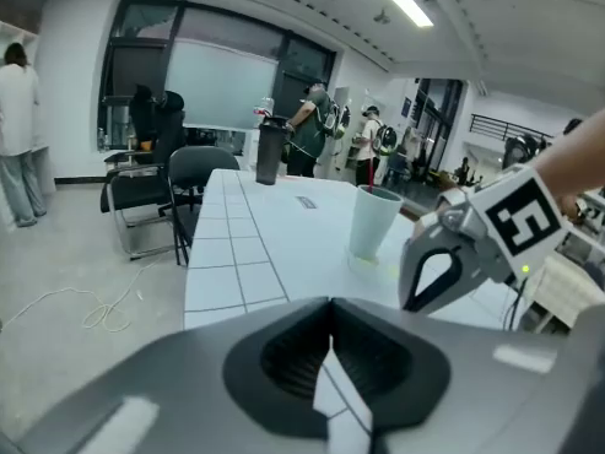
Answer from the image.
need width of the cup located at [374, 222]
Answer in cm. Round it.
7
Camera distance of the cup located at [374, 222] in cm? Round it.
31
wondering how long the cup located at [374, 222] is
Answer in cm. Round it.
14
